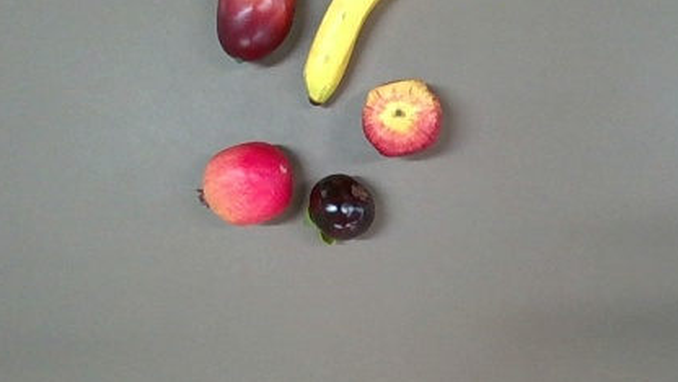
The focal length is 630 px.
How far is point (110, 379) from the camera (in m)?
0.655
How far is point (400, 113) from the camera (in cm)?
53.3
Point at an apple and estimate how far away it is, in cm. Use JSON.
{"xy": [403, 108], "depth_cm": 53.2}
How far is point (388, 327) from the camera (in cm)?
62.5
